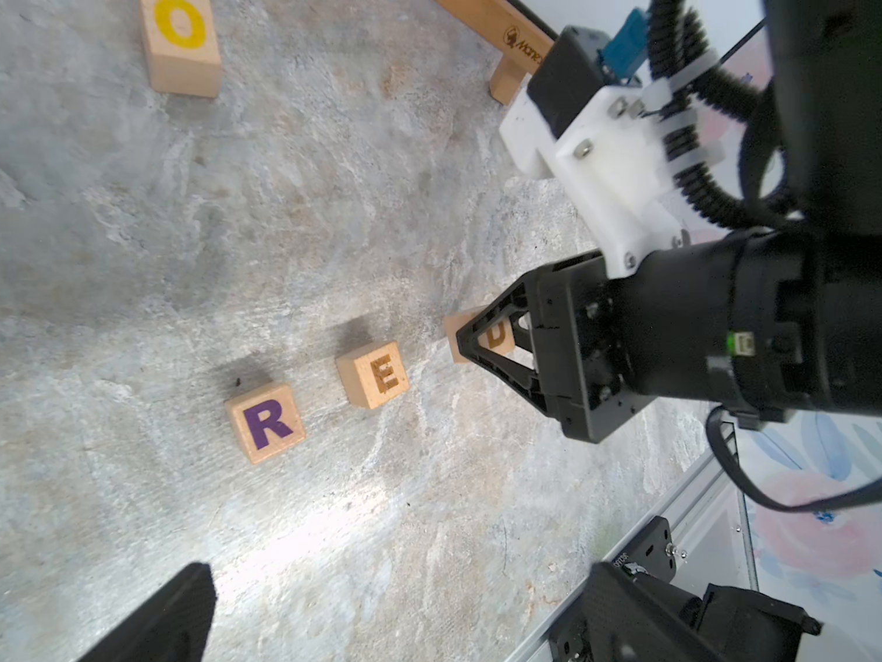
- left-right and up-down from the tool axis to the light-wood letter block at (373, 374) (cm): left by 1.7 and down by 2.3
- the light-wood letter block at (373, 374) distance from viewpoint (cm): 22.6
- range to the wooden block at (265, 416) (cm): 19.5
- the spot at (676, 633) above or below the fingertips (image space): below
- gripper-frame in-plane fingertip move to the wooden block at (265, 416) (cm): left by 6.8 and down by 2.5
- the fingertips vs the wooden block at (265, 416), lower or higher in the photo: lower
